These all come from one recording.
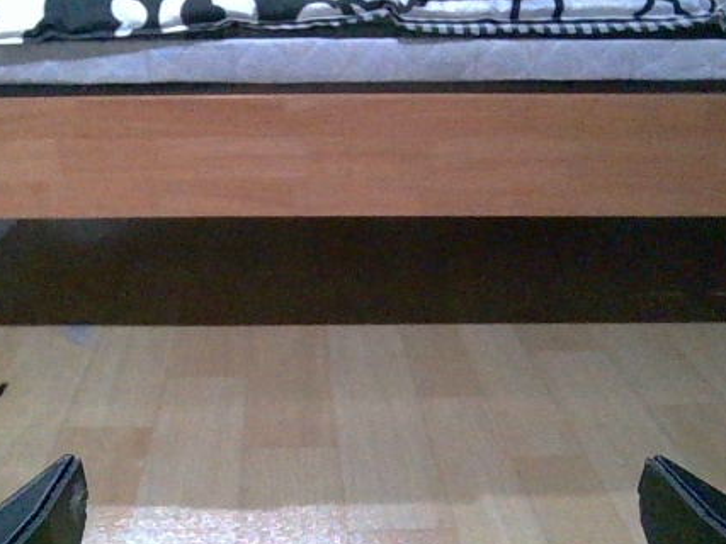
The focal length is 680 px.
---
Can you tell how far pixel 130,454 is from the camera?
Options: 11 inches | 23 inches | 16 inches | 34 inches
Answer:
34 inches
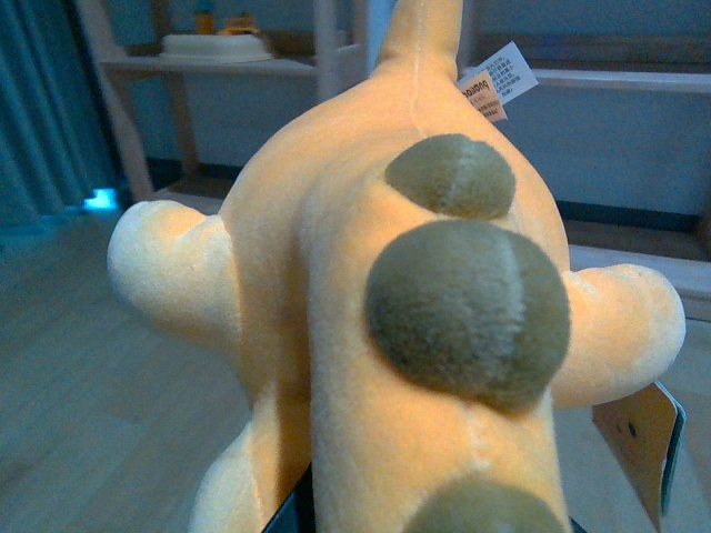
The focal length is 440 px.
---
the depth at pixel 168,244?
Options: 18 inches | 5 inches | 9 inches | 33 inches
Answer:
5 inches
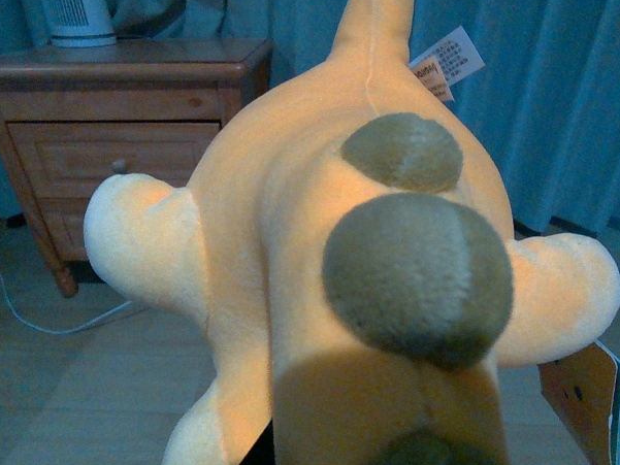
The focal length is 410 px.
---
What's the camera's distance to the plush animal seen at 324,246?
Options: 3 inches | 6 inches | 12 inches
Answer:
3 inches
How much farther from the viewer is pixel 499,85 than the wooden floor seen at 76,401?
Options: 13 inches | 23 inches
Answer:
13 inches
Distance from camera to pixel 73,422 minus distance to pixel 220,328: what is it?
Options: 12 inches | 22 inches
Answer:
22 inches
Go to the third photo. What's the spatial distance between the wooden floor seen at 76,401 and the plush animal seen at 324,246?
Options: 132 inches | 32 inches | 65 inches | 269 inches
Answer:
32 inches
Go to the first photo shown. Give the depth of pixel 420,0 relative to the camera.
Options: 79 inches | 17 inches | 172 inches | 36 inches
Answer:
36 inches
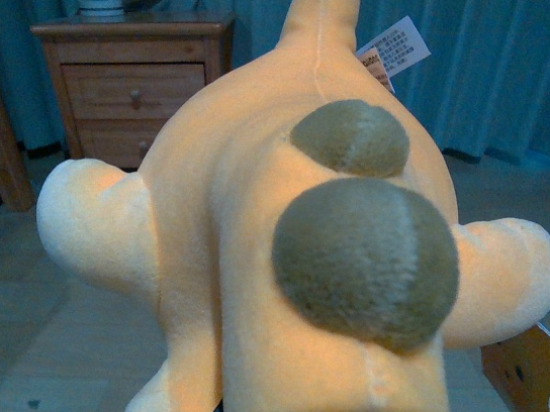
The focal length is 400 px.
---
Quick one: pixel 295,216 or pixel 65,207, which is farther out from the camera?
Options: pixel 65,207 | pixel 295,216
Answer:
pixel 65,207
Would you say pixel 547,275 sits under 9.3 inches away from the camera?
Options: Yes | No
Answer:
Yes
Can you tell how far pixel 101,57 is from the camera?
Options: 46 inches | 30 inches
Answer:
46 inches
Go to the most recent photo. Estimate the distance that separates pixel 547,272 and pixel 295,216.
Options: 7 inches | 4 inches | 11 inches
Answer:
4 inches
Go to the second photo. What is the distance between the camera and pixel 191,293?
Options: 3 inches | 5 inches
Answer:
5 inches
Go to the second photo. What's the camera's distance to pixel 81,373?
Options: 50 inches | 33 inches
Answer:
33 inches
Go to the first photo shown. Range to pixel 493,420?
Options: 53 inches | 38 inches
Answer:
38 inches
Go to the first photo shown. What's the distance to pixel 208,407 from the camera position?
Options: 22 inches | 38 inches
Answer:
38 inches
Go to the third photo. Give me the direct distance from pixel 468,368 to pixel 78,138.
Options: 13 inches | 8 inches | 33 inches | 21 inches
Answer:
33 inches
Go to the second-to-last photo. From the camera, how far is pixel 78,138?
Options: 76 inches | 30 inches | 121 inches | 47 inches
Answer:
30 inches
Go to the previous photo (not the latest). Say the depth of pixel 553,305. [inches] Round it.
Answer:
5 inches
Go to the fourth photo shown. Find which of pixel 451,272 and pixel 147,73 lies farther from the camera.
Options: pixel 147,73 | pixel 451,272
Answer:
pixel 147,73
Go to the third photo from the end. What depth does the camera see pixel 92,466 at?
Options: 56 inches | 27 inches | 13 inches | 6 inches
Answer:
27 inches
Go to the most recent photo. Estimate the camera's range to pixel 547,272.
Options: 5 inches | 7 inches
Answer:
5 inches
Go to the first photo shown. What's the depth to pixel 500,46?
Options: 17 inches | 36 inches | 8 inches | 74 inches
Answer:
36 inches
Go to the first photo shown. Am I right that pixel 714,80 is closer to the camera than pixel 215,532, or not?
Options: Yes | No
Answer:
No
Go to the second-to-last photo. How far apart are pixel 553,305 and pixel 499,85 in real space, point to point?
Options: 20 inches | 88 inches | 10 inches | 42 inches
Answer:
42 inches
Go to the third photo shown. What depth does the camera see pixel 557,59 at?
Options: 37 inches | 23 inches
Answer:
37 inches
